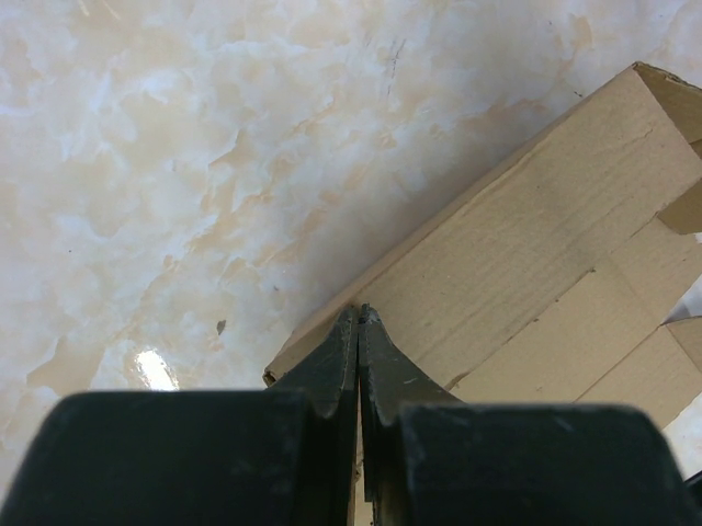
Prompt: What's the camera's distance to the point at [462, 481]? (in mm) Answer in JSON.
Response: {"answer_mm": 30}

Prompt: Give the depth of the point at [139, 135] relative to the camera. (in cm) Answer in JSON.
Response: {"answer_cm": 23.0}

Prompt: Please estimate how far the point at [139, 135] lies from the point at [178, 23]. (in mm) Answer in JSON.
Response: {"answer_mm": 65}

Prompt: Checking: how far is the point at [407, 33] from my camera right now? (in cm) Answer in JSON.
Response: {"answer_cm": 24.3}

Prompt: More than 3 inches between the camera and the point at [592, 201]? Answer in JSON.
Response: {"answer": true}

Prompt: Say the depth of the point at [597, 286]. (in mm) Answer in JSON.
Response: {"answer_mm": 254}

